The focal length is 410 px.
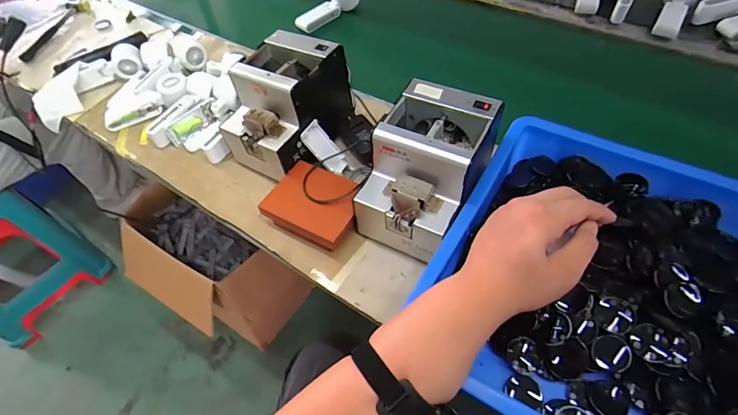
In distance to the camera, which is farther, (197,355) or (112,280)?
(112,280)

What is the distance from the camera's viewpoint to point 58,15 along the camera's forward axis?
1014 millimetres

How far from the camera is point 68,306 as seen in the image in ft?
4.384

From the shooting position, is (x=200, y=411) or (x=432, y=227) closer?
(x=432, y=227)

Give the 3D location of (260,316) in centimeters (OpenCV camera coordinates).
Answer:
(-29.7, 29.8, 109.6)

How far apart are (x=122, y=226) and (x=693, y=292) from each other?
1119 millimetres

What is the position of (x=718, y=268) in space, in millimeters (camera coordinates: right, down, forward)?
(400, 70, 485)

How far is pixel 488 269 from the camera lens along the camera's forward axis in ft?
1.171

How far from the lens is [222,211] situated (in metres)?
0.620

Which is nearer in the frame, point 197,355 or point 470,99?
point 470,99

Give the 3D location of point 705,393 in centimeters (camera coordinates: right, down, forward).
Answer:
(33.6, 18.6, 42.2)

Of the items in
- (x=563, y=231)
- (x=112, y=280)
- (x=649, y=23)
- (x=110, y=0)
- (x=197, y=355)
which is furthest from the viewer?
(x=112, y=280)

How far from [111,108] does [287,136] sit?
42.1 cm

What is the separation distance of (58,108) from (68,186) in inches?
37.20

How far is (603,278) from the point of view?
47.8 centimetres

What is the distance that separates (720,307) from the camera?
0.449m

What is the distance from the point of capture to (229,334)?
4.199ft

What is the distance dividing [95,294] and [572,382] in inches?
57.31

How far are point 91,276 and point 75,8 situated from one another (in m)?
0.849

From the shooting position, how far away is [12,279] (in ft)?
4.553

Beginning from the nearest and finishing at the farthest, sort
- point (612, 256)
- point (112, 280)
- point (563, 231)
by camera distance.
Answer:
point (563, 231)
point (612, 256)
point (112, 280)

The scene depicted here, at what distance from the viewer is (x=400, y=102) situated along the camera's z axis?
542 mm

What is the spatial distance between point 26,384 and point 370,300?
1.330m
